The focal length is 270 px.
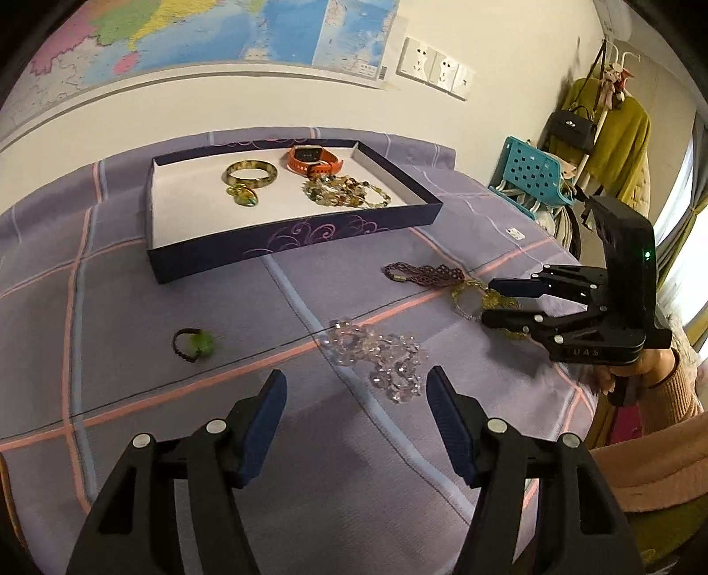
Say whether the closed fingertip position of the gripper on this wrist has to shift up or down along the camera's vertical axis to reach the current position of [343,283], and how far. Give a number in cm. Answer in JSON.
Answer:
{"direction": "up", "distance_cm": 5.1}

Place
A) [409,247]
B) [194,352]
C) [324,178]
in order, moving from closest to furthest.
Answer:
[194,352] < [409,247] < [324,178]

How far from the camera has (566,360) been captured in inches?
5.83

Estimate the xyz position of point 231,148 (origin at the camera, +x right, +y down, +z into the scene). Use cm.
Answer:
(-15.2, -19.4, 27.0)

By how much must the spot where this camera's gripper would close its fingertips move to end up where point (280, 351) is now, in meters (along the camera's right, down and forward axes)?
(-0.043, -0.008, 0.021)

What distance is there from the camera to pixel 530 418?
152mm

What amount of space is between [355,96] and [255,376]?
18.85 inches

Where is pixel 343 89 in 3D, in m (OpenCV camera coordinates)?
(-0.019, -0.370, 0.355)

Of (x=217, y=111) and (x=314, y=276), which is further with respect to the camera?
(x=217, y=111)

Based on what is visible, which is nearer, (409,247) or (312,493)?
(312,493)

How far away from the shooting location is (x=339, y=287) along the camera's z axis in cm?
19.9

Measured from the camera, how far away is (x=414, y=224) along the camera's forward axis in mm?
288

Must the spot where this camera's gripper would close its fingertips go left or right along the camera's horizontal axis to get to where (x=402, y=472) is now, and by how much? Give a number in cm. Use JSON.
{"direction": "right", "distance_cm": 2.5}

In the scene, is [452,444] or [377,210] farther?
[377,210]

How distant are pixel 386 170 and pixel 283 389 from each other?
33.0 centimetres

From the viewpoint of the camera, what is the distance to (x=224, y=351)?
142mm

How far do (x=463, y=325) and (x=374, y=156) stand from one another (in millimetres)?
284

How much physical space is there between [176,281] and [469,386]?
0.216 meters

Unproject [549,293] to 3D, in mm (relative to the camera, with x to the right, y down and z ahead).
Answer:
(191, -12, 215)

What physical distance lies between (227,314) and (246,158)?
0.780 ft

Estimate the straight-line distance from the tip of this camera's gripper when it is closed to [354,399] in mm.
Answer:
20

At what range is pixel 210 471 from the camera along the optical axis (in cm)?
5.3

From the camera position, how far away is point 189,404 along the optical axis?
114 mm

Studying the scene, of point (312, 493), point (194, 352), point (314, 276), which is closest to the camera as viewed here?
point (312, 493)

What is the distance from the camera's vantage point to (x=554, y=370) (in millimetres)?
189

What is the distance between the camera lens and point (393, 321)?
0.188 m

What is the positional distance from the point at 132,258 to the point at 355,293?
188 mm
